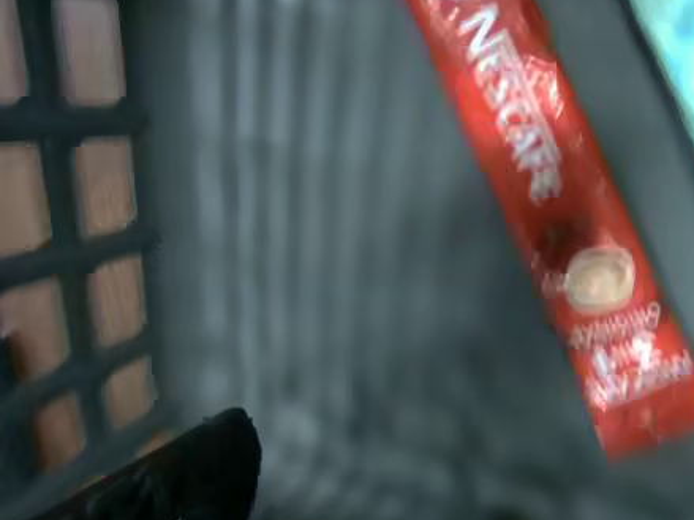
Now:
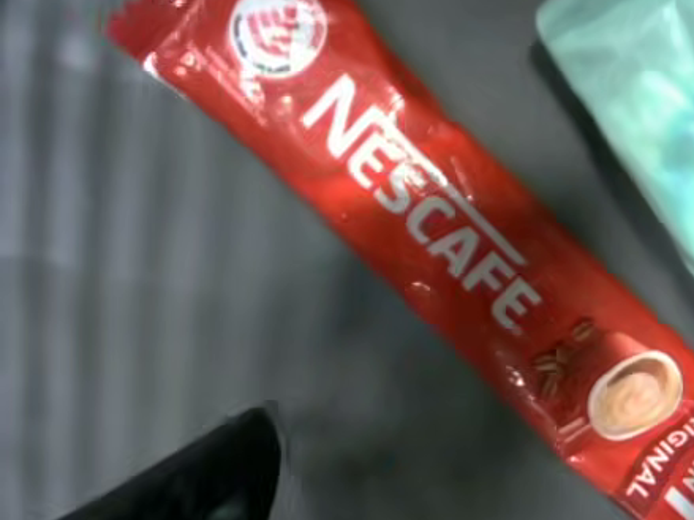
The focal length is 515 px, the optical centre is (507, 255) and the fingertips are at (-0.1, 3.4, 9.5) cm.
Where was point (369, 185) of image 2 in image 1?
[483, 84]
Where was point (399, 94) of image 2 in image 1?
[523, 22]
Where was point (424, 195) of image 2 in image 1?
[513, 97]
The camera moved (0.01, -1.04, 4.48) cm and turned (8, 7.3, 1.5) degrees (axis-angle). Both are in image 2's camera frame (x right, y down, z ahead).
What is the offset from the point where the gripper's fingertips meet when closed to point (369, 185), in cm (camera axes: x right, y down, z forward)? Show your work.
Match in image 1: (483, 84)
Lens distortion: small
With the camera's turn undone = (483, 84) rotated by (-8, -7.3, -1.5) degrees = (415, 161)
Parallax in x = 415 - 369 = 46 px
Pixels from centre = 415 - 507 = -92 px
Depth = (focal length * move right - pixels from centre * move ahead) / parallax = (515 * 0.01 - (-92) * 4.48) / 46 = (5.15 - (-412.16)) / 46 = 417.31 / 46 = 9.1 cm
Right of the camera = (x - centre x) * depth / focal length = (369 - 507) * 9.1 / 515 = -2.4 cm
Down from the camera = (y - centre y) * depth / focal length = (185 - 255) * 9.1 / 515 = -1.2 cm
From the fingertips = (right, down, depth) - fingertips = (-2.4, -1.2, 9.1) - (-0.1, 3.4, 9.5) = (-2.3, -4.6, -0.4) cm
Between the fingers? no
